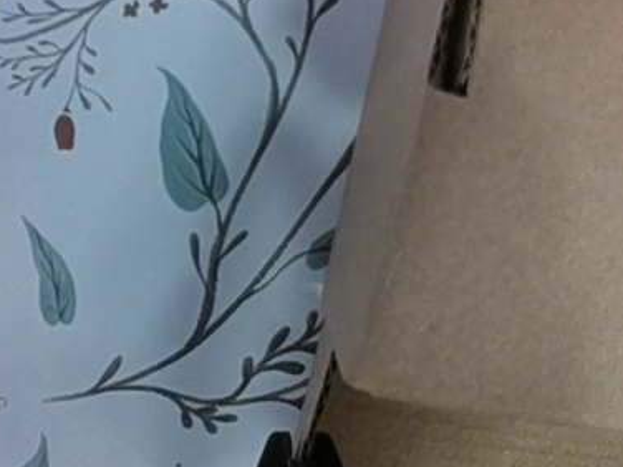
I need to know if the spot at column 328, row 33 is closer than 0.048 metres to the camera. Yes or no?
No.
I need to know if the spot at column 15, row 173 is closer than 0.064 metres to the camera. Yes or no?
No.
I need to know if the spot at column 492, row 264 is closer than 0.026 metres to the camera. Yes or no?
No.
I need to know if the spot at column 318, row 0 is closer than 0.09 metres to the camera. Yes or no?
No.
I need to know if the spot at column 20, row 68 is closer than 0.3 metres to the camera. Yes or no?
Yes.
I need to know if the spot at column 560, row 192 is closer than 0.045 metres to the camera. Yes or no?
No.
